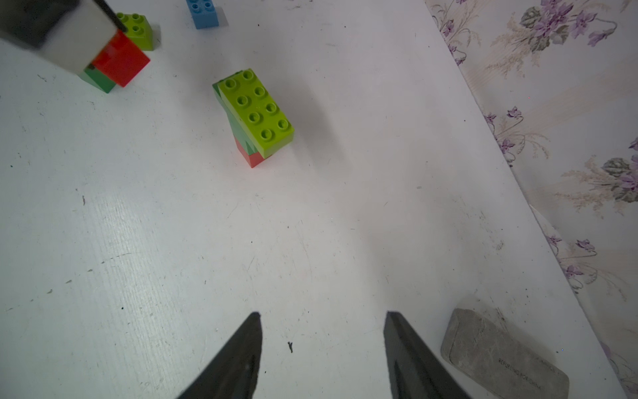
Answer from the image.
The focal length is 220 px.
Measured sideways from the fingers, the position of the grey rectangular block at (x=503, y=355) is 0.227 meters right.
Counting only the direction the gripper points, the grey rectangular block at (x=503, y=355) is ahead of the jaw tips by 0.107 meters.
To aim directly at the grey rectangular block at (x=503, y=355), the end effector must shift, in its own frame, down.
